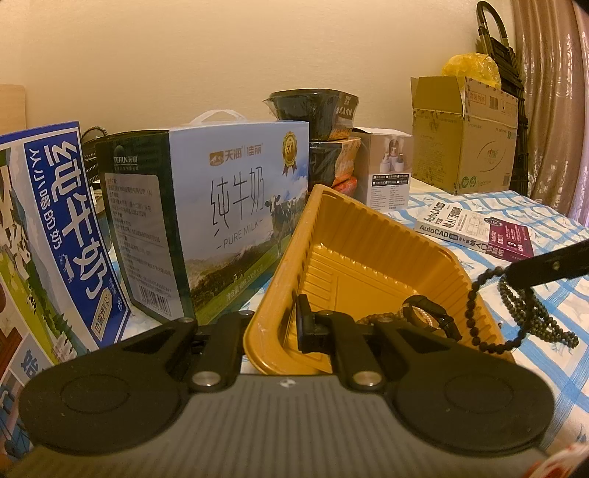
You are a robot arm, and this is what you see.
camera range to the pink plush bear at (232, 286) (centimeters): no pink plush bear visible
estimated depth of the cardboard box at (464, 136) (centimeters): 70
